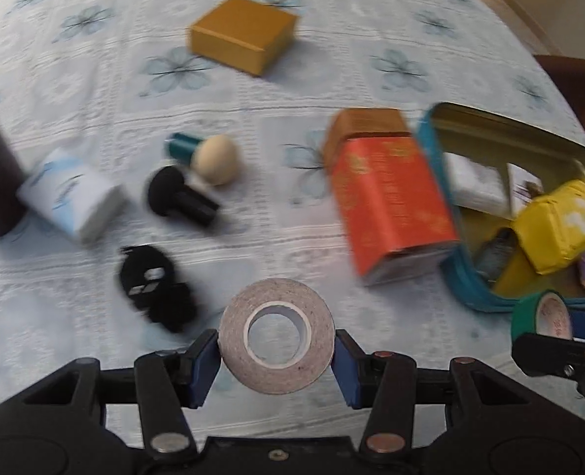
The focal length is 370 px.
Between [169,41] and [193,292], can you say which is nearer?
[193,292]

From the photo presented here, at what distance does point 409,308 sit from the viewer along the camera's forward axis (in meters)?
0.28

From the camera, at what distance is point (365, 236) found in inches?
9.74

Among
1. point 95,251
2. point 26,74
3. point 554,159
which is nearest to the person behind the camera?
point 95,251

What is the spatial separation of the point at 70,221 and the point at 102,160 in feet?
0.26

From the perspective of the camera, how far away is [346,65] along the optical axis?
38.3 cm

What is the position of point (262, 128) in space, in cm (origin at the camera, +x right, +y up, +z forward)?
(-2.6, 9.9, 32.5)

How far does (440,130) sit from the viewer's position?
1.181 ft

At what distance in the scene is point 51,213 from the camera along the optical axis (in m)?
0.23

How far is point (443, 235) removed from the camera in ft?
0.77

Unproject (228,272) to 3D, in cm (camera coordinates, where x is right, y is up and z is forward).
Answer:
(-4.7, -2.6, 26.6)

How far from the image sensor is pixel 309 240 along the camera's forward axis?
287mm

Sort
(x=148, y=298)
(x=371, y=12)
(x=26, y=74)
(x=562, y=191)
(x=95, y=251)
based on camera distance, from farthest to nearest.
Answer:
(x=371, y=12)
(x=26, y=74)
(x=562, y=191)
(x=95, y=251)
(x=148, y=298)

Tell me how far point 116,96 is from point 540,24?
3255mm

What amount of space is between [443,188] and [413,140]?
0.180 feet

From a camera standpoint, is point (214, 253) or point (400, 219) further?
point (214, 253)

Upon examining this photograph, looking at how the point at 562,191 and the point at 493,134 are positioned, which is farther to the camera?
the point at 493,134

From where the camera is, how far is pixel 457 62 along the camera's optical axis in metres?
0.44

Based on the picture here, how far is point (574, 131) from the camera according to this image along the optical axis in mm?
447

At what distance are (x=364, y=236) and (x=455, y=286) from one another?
0.09 m

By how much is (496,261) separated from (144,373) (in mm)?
284

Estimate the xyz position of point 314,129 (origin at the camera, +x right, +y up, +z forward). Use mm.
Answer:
(21, 101, 334)

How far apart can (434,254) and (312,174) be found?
0.13 m
